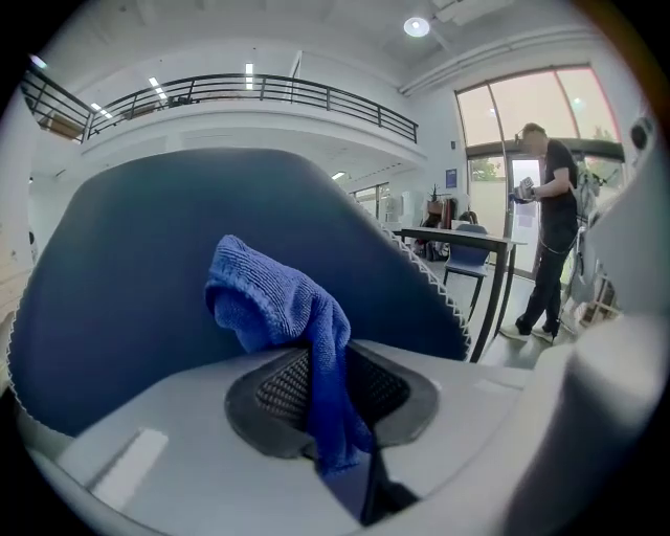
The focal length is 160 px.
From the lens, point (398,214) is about 13.8 feet away.
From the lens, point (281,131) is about 6.9 feet away.
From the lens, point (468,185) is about 9.1 feet away.
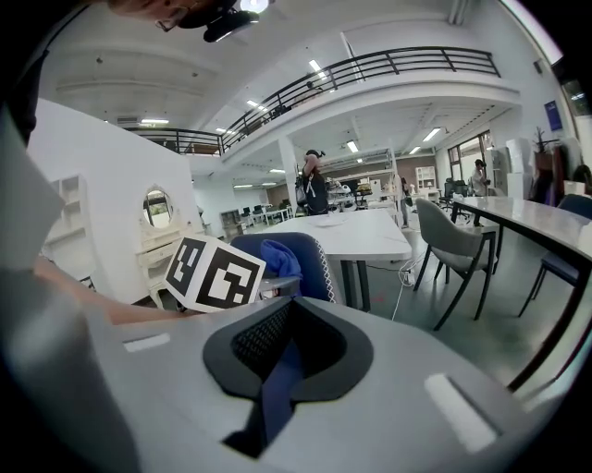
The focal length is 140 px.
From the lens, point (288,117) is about 8.1 feet away.
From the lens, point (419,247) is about 5.2 feet away.
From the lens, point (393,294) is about 3.3 feet away.
